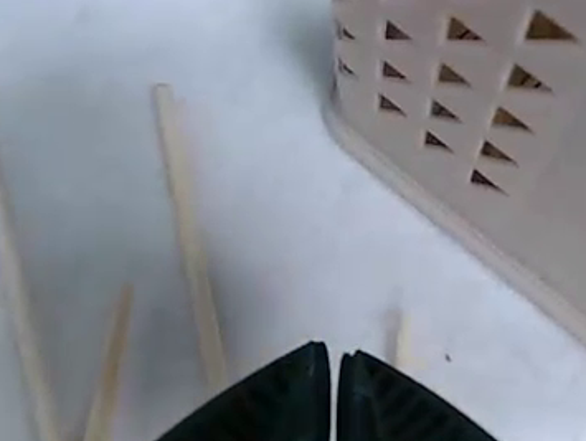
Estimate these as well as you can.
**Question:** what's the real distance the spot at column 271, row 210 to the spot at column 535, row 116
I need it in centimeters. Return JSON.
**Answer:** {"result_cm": 9.6}

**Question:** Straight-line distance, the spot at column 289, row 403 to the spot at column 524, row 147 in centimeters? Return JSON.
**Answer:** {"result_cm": 7.7}

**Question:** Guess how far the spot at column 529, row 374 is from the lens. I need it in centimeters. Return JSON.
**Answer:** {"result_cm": 20.0}

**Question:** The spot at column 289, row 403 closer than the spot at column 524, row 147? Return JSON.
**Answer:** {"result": true}

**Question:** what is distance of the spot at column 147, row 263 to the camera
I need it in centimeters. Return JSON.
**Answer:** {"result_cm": 22.0}

